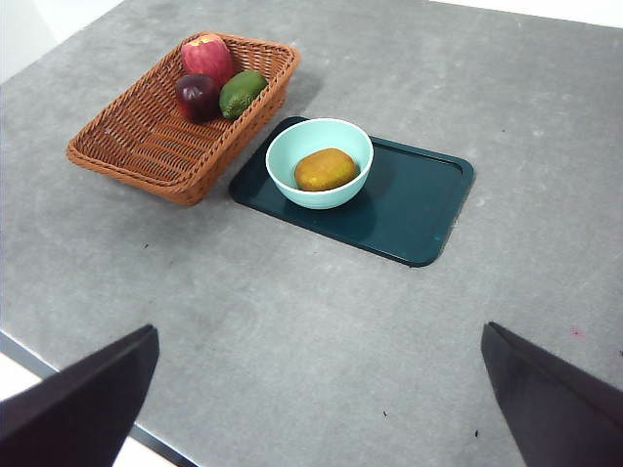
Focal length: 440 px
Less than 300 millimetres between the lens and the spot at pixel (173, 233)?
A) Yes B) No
B)
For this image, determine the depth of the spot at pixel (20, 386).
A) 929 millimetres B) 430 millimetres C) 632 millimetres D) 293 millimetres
B)
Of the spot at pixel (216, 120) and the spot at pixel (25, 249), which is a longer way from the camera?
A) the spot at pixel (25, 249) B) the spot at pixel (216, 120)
B)
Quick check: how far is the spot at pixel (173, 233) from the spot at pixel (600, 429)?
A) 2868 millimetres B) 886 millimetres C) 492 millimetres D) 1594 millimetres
C)
